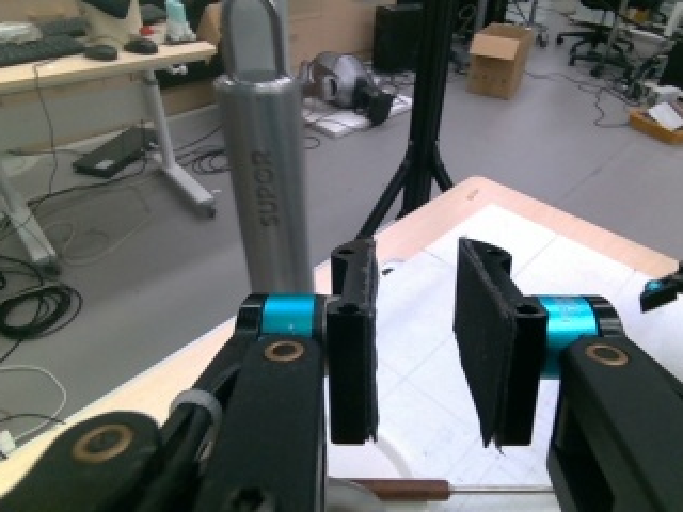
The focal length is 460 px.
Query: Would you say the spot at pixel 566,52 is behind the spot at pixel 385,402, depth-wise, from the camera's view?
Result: yes
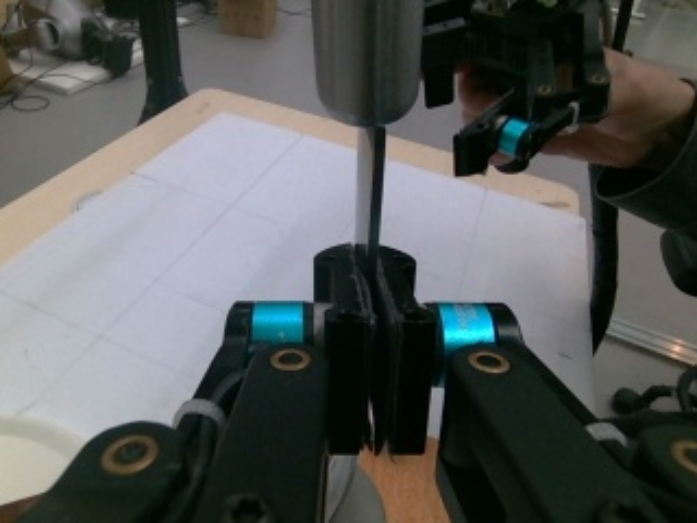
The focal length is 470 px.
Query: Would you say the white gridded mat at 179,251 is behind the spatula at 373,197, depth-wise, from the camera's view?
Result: yes
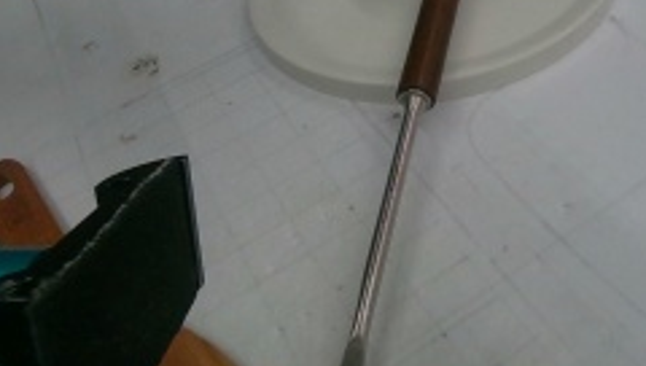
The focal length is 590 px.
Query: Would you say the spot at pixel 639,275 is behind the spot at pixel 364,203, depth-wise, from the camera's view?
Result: no
